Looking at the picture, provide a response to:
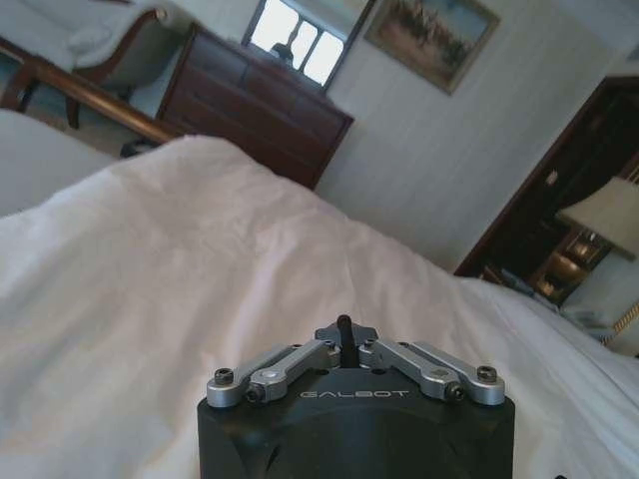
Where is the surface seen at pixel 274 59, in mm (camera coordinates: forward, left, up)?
(2866, 349, 1358)

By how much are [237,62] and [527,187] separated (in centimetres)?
242.0

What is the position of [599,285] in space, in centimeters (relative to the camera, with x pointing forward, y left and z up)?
(220.9, -156.7, -23.1)

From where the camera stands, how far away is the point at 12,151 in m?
0.88

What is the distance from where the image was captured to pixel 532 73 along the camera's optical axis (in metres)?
3.00

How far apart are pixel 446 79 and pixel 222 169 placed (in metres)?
2.56

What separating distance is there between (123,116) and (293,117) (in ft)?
5.06

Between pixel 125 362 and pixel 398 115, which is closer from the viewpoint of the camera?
pixel 125 362

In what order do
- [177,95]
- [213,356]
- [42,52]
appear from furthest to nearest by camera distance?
[177,95] → [42,52] → [213,356]

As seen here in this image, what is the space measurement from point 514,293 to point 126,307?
1.40m

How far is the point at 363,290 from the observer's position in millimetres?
783

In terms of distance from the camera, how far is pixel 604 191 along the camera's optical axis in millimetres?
2039

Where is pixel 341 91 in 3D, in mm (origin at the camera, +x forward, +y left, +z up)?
(2992, -153, 1171)

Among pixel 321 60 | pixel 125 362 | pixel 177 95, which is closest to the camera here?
pixel 125 362

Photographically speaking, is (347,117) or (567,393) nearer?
(567,393)

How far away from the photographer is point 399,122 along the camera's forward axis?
309.7 centimetres

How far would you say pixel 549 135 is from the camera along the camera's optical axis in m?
3.18

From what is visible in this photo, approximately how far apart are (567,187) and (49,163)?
135.36 inches

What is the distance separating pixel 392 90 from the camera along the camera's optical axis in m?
3.00

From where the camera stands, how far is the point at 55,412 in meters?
0.28

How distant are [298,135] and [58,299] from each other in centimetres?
240.9

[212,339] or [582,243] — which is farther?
[582,243]

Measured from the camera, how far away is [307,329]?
551 mm
